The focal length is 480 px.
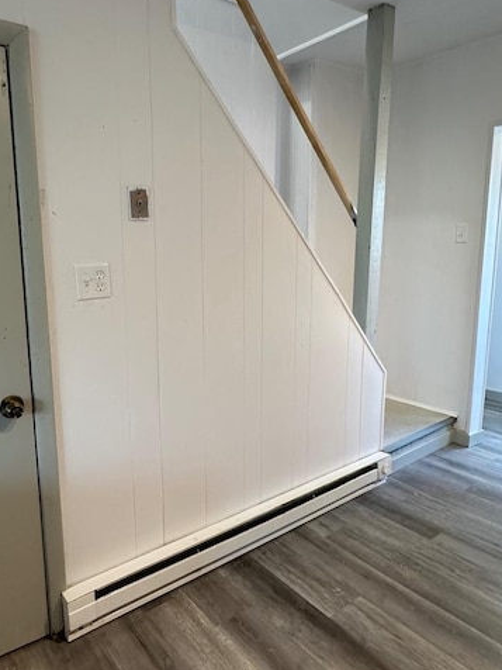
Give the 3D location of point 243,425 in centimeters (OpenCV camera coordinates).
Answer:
(-5, 41, 219)

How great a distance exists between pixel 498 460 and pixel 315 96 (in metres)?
2.70

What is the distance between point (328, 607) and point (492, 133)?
2.87 m

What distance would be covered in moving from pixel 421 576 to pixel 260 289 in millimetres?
1401

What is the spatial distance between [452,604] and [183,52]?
91.5 inches

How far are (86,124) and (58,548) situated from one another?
143 centimetres

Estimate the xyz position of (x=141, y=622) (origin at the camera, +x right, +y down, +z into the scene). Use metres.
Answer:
(-0.42, 1.08, 1.78)

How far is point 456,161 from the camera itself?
3.36 m

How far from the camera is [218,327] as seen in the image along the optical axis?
78.6 inches

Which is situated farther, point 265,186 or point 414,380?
point 414,380

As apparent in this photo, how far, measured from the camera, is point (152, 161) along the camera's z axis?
5.51 ft

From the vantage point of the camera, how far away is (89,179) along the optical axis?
1.52 m

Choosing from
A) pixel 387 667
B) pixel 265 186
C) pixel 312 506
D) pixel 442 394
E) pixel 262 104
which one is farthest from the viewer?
pixel 442 394

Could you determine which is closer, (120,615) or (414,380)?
(120,615)

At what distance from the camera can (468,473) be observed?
10.3 ft

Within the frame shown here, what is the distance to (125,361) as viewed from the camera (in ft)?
5.61

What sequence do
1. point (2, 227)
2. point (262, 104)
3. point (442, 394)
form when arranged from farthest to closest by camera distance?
1. point (442, 394)
2. point (262, 104)
3. point (2, 227)

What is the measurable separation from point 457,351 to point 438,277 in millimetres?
526

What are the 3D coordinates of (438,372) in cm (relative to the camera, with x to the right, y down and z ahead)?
(130, 26, 363)

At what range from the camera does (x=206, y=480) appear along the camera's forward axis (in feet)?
6.79

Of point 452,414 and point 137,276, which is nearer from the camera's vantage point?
point 137,276

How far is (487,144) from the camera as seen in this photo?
3201 millimetres

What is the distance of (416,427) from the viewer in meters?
3.36
